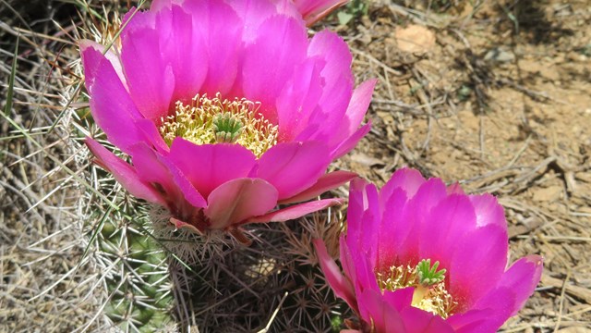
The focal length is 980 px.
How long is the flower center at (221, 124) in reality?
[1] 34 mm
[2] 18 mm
[1] 34 mm
